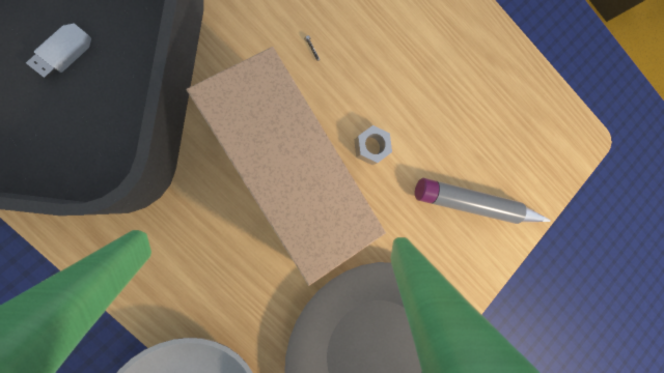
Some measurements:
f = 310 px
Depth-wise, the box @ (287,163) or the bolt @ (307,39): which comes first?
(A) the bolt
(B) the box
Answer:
(B)
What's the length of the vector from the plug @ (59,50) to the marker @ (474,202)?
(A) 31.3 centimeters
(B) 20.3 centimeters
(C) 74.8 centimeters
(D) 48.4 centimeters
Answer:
(A)
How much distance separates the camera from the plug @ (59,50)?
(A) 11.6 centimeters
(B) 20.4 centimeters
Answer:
(B)
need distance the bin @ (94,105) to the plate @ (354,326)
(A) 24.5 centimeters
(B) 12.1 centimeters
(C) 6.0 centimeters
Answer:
(A)
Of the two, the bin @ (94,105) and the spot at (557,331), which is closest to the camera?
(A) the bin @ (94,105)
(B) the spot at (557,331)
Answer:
(A)
